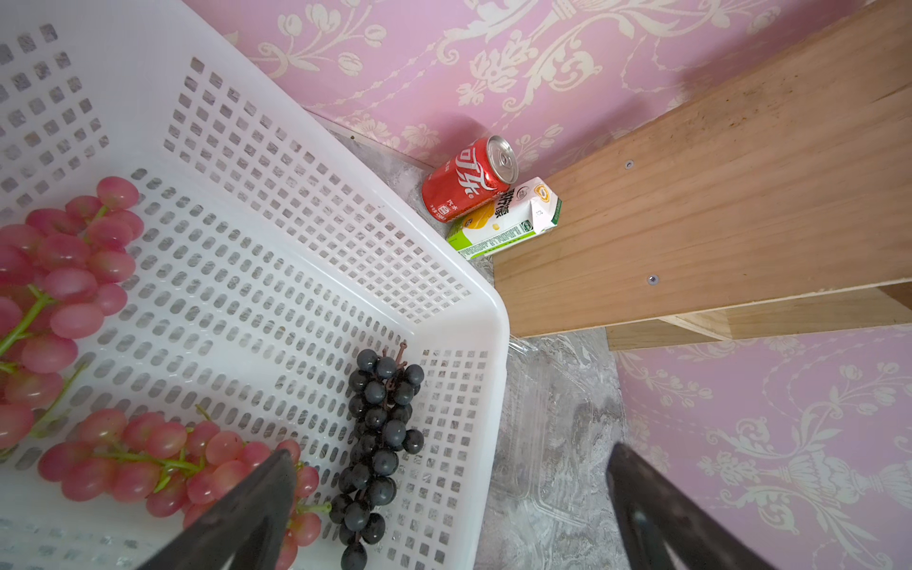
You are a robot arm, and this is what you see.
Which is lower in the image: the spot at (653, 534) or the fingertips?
The spot at (653, 534)
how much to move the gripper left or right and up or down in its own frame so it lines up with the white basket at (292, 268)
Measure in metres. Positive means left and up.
(0.142, -0.032)
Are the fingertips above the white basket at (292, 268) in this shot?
No
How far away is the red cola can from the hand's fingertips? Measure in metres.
0.301
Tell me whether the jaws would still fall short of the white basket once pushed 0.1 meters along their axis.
Yes
